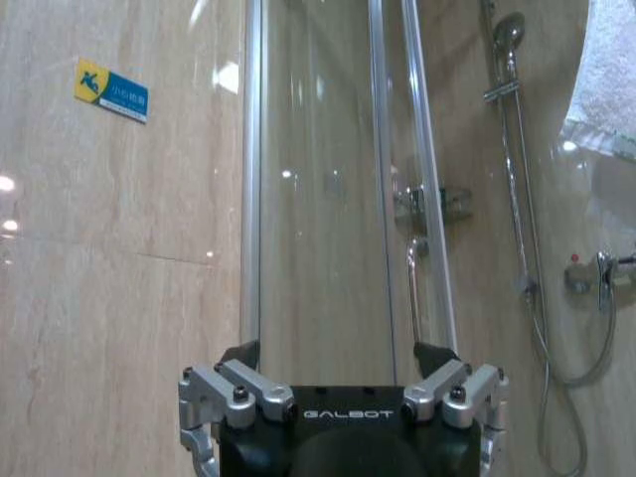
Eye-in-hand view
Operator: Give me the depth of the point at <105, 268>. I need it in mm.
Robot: 585 mm from the camera.
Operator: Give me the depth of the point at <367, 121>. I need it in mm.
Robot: 586 mm from the camera.
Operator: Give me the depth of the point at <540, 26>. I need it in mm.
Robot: 1033 mm from the camera.
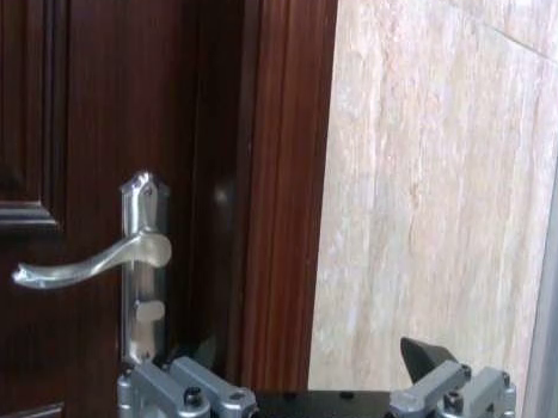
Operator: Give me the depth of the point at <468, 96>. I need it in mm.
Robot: 479 mm from the camera.
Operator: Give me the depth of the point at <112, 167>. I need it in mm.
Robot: 370 mm from the camera.
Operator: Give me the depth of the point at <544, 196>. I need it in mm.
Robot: 614 mm from the camera.
